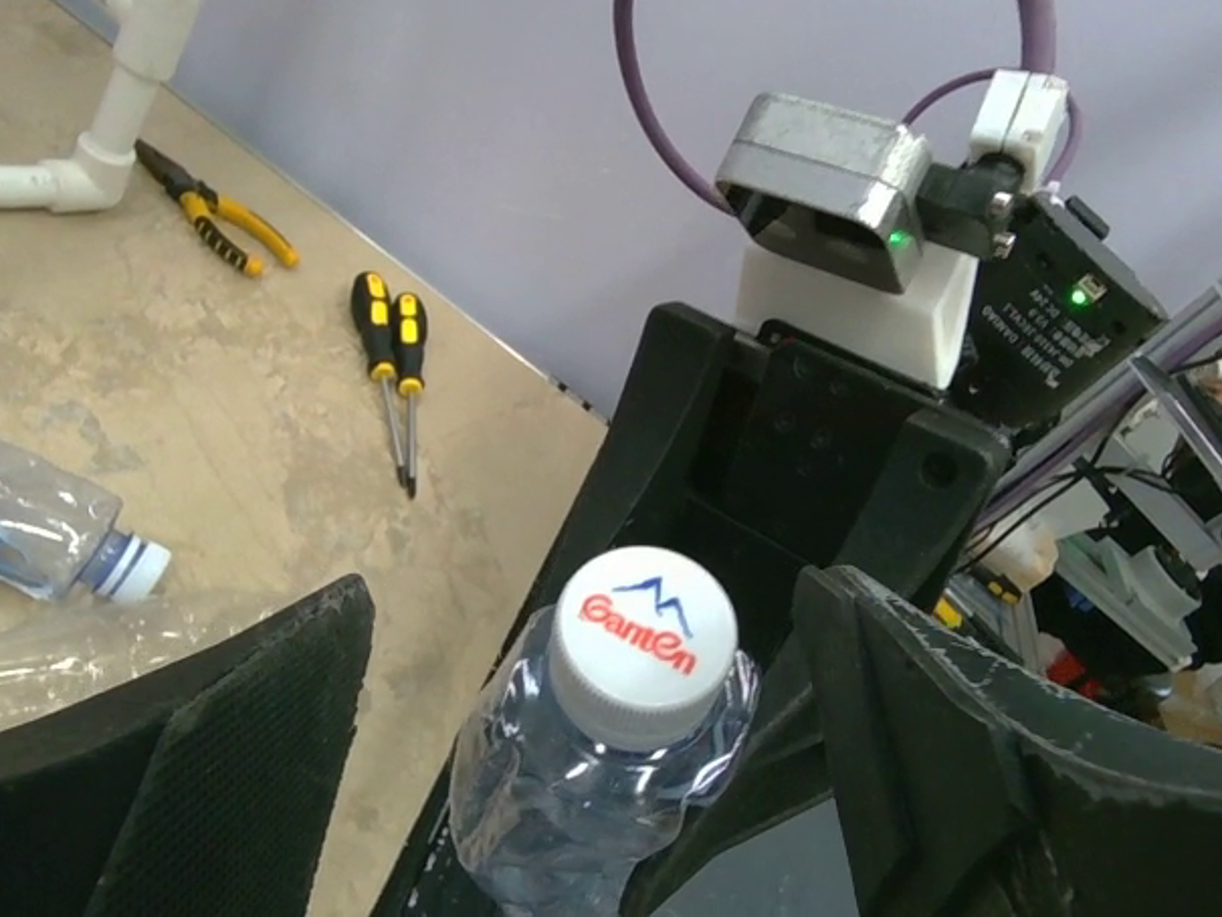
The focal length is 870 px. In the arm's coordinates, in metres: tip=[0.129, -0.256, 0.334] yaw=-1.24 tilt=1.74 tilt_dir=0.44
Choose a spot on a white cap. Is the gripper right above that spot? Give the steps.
White cap: pixel (643, 625)
Where the gripper would land: (599, 583)
Gap right in the image ≈ 0.008 m
Gap up in the image ≈ -0.006 m
Image right, in the arm's axes = (cos(yaw), sin(yaw)) = (cos(-1.24), sin(-1.24)) = (0.325, -0.946)
Image up, in the arm's axes = (-sin(yaw), cos(yaw)) = (0.946, 0.325)
Move = gap right · image right + gap up · image up = 0.008 · (0.325, -0.946) + (-0.006) · (0.946, 0.325) = (-0.003, -0.010) m
Target = tip + move = (0.129, -0.256) + (-0.003, -0.010) = (0.126, -0.266) m
Distance to move = √((-0.003)² + (-0.010)²) = 0.010 m
Lined up (within 0.02 m)? 0.010 < 0.02, so yes
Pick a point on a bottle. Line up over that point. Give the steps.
Bottle: pixel (600, 740)
Where the gripper would land: (599, 583)
Gap right in the image ≈ 0.013 m
Gap up in the image ≈ -0.016 m
Image right, in the arm's axes = (cos(yaw), sin(yaw)) = (cos(-1.24), sin(-1.24)) = (0.325, -0.946)
Image up, in the arm's axes = (-sin(yaw), cos(yaw)) = (0.946, 0.325)
Move = gap right · image right + gap up · image up = 0.013 · (0.325, -0.946) + (-0.016) · (0.946, 0.325) = (-0.011, -0.017) m
Target = tip + move = (0.129, -0.256) + (-0.011, -0.017) = (0.118, -0.273) m
Distance to move = √((-0.011)² + (-0.017)²) = 0.02025 m
Already lined up (within 0.02 m)? 0.02025 ≥ 0.02, so no
